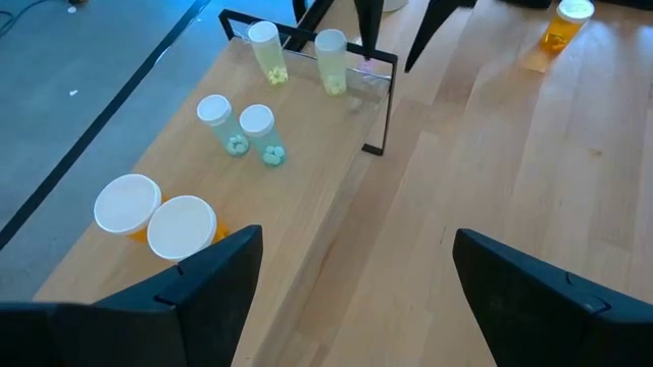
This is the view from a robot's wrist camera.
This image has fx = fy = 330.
Tell the distance of the fingers tips to the black frame rail at (300, 35). Report lengths in millimetres. Just the number. 294
